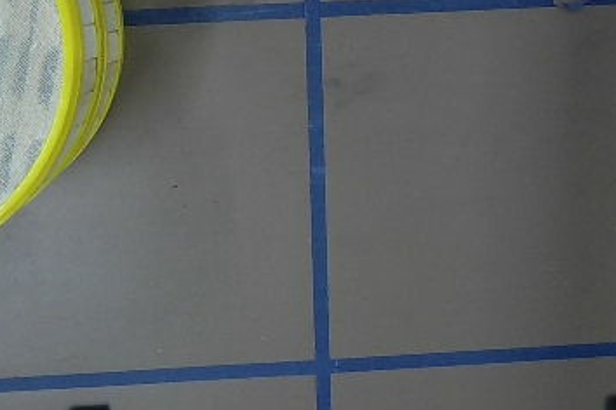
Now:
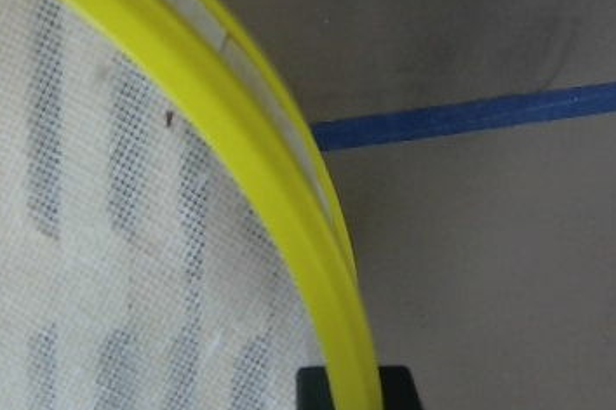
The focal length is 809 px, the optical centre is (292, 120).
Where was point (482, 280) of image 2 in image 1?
[216, 106]
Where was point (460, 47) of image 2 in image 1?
out of view
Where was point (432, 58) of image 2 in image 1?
out of view
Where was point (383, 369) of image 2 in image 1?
on the gripper
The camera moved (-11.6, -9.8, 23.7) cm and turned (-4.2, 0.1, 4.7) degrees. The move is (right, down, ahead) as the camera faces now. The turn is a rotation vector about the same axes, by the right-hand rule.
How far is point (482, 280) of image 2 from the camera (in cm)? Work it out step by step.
Same point in image 1: (216, 106)
Lens distortion: small
Without the rotation = (216, 106) rotated by (4.2, -0.1, -4.7) degrees = (211, 53)
Parallax in x = 211 − 482 = -271 px
Pixels from centre = 211 − 292 = -81 px
Depth = (focal length × move right − pixels from centre × move ahead) ÷ parallax = (809 × (-11.6) − (-81) × 23.7) ÷ (-271) = (-9384.4 − (-1919.7)) ÷ (-271) = -7464.7 ÷ (-271) = 27.5 cm
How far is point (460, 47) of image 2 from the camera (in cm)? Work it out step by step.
Same point in image 1: out of view, so can't triangulate
Estimated depth ≈ 25.7 cm
